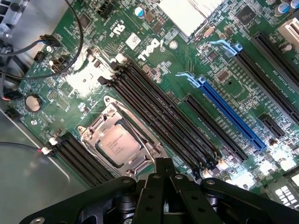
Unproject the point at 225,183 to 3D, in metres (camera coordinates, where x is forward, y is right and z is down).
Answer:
(0.101, 0.042, 0.039)

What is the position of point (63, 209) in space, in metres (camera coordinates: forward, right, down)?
(0.078, -0.036, 0.041)

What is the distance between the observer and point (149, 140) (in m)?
0.215

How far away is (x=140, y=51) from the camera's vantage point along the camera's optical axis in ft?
0.627

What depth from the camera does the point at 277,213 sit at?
0.075 meters

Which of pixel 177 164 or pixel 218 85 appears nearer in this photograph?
pixel 218 85

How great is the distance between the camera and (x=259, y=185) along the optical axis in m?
0.203

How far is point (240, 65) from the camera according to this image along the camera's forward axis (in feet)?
0.572

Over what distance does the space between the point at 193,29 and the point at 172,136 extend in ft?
0.361

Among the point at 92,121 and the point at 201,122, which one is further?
the point at 92,121

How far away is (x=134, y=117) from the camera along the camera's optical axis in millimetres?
211

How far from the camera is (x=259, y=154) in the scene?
19.3cm

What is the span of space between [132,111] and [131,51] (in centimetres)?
6.6

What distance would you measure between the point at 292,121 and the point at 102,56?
20.5 centimetres

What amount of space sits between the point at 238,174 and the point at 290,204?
0.050 m

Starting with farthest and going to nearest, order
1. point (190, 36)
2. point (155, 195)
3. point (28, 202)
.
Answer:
point (28, 202)
point (190, 36)
point (155, 195)

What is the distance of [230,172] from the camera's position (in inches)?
8.10
